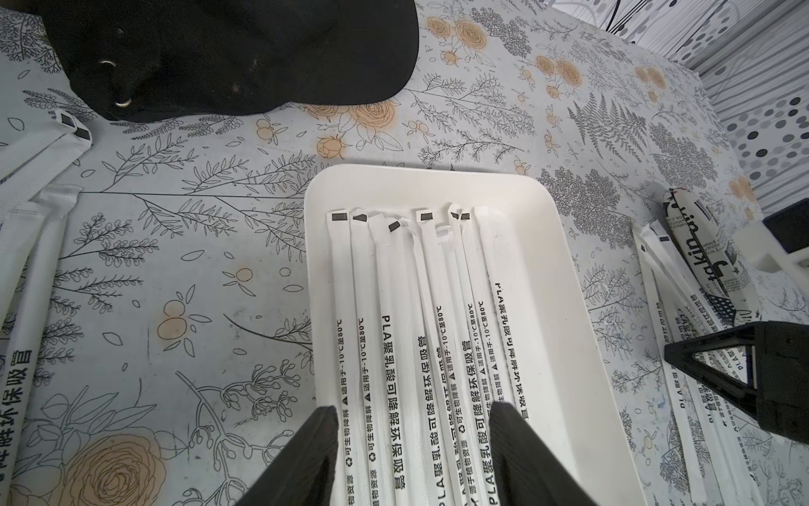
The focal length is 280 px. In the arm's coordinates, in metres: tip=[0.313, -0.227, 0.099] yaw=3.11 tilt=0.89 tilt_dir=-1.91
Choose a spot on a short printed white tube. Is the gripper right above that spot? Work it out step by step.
Short printed white tube: pixel (700, 249)
Where the gripper would land: (360, 396)
Error right in the picture ≈ 0.359 m
Error up in the picture ≈ 0.127 m
Picture right, in the arm's axes = (cos(yaw), sin(yaw)) = (cos(3.11), sin(3.11)) = (-1.000, 0.032)
Picture up, in the arm's axes = (-sin(yaw), cos(yaw)) = (-0.032, -1.000)
Move = error right * picture right + error up * picture up = 0.359 * (-1.000, 0.032) + 0.127 * (-0.032, -1.000) = (-0.363, -0.116) m
New position = tip + move = (0.313, -0.227) + (-0.363, -0.116) = (-0.050, -0.343) m
Distance to move = sqrt((-0.363)^2 + (-0.116)^2) = 0.381 m
Lined up (within 0.02 m)? 0.381 >= 0.02, so no
